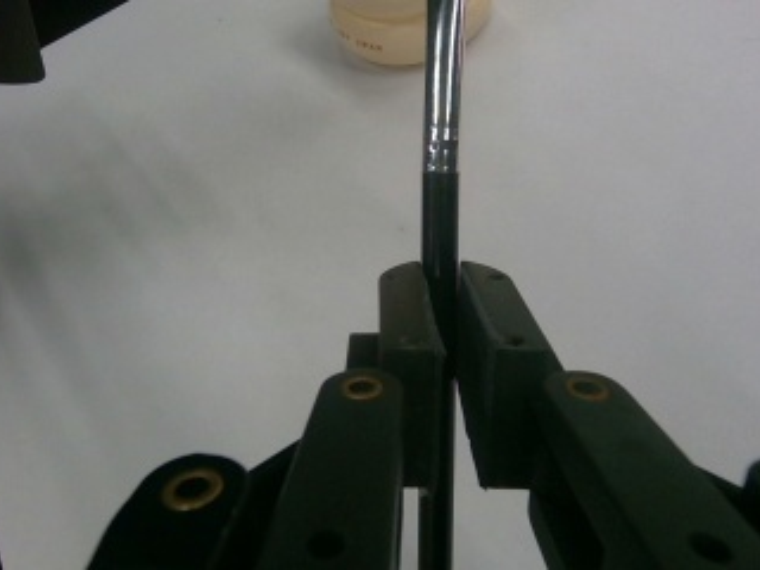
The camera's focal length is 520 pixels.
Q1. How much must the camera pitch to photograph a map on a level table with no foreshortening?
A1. 31°

